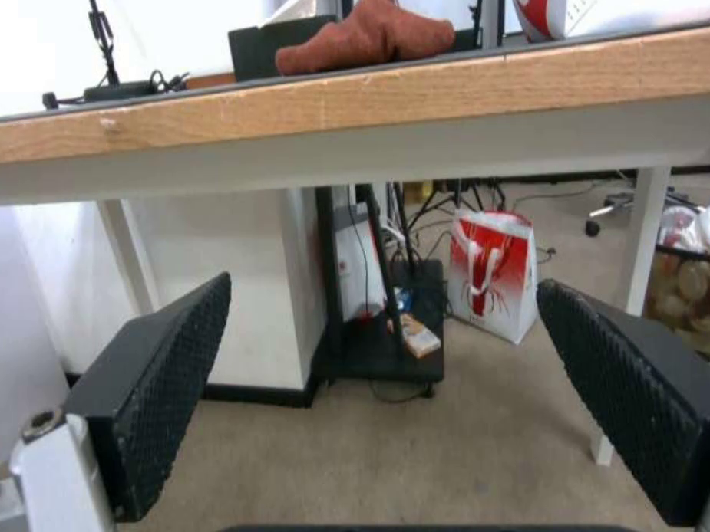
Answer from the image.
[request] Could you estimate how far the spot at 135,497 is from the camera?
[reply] That's 7.0 centimeters.
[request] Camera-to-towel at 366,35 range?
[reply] 31.8 centimeters, roughly.
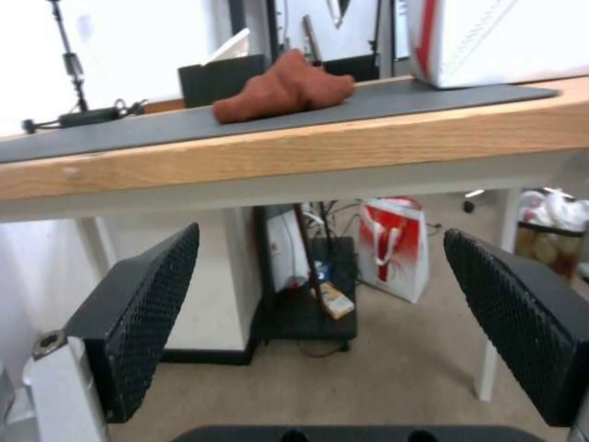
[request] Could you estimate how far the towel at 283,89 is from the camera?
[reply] That's 32.2 centimeters.
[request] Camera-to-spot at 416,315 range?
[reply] 125.4 centimeters, roughly.
